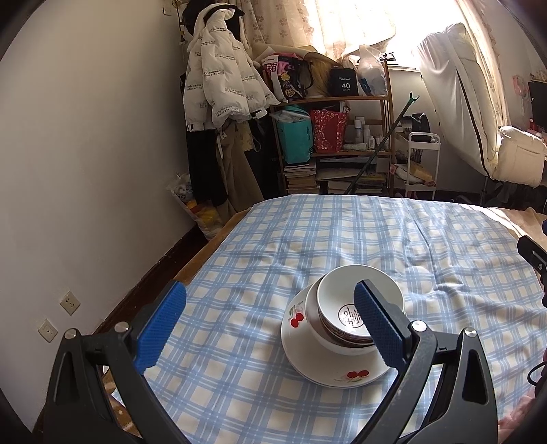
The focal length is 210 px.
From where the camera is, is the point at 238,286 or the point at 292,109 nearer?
the point at 238,286

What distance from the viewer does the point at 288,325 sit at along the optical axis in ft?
0.92

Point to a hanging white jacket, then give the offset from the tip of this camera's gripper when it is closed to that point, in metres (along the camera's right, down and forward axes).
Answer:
(219, 75), offset (-0.218, -0.661, 0.591)

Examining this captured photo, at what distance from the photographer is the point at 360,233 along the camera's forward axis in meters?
0.46

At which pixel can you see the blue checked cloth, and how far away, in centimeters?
[342,232], 47.1 centimeters

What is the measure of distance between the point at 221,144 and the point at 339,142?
2.145 ft

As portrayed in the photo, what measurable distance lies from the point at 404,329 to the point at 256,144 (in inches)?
50.81

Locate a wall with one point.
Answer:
(85, 154)

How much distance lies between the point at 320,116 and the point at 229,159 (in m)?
0.55

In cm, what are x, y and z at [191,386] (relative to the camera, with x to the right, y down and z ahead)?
(-11.3, 23.5, 21.8)

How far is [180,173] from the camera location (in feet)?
3.94

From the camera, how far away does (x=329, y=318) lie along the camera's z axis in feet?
0.74

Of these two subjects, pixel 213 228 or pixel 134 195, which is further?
pixel 213 228

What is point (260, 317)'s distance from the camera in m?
0.32

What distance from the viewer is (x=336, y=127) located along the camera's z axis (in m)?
1.02

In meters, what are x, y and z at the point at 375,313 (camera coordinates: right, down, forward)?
(0.048, 0.042, 0.081)

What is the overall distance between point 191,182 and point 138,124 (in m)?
0.47

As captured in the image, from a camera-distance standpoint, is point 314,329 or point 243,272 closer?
point 314,329

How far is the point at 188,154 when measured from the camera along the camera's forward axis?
1073 millimetres

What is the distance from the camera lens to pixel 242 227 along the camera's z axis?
614mm

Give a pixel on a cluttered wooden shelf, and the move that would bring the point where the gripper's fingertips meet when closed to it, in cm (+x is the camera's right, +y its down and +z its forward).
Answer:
[335, 137], offset (35.6, -50.4, 92.4)
